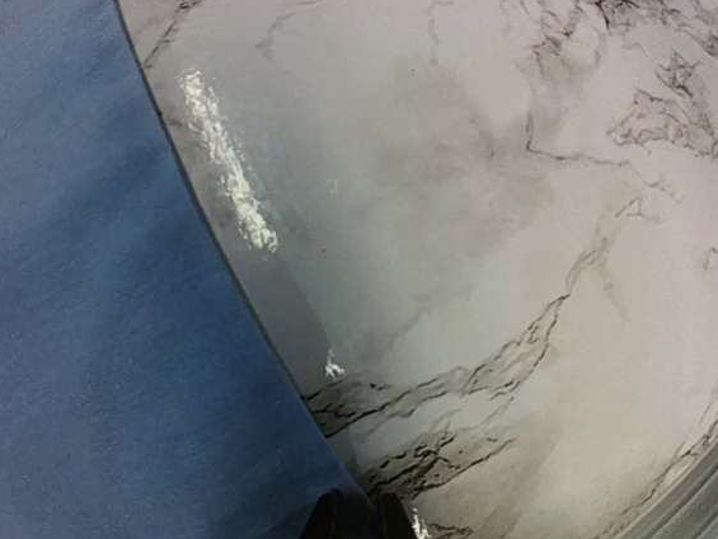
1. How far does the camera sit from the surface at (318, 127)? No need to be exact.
Roughly 0.10 m
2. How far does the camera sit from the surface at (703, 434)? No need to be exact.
Roughly 0.11 m
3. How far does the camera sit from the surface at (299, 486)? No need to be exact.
Roughly 0.09 m
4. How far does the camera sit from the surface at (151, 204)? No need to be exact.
Roughly 0.09 m
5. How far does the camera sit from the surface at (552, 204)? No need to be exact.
Roughly 0.10 m
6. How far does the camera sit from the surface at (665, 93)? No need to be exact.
Roughly 0.12 m
